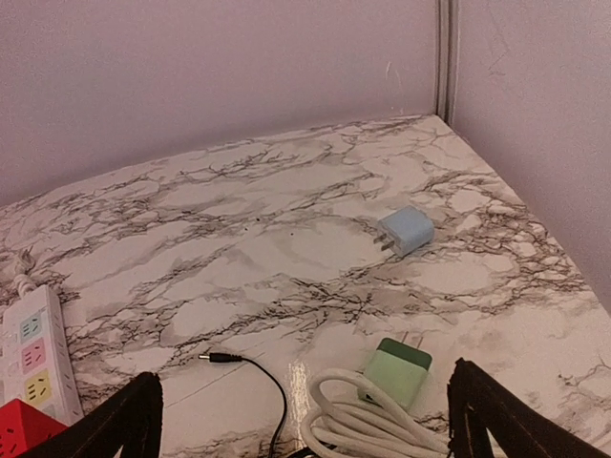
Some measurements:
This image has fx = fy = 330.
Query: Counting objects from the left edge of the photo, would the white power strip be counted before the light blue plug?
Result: yes
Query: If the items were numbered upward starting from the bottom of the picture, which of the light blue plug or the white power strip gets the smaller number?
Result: the white power strip
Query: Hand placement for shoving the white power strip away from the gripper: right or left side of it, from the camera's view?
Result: right
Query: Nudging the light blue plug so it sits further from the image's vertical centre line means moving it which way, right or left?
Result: right
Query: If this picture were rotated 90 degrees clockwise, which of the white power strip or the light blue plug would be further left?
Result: the white power strip
